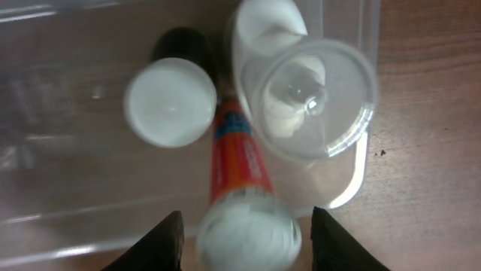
**Question:** What advance is still needed to bring the fingertips level with the container at column 94, row 184? Measure in metres.
**Answer:** 0.108

**Question:** The container at column 94, row 184 sits on which side of the fingers, left or right?
**Answer:** left

